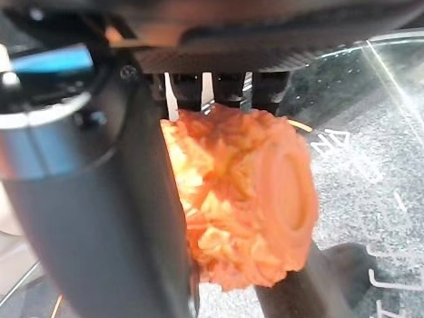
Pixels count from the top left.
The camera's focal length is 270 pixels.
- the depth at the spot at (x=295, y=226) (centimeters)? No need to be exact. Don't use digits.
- Ten centimetres
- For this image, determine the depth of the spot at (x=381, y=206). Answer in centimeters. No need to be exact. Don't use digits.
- Fifteen centimetres
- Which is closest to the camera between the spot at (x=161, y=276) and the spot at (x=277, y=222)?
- The spot at (x=161, y=276)
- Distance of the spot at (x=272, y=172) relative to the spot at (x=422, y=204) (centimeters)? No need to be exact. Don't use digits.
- Ten centimetres
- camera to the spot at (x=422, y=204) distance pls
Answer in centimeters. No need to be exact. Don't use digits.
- Fourteen centimetres
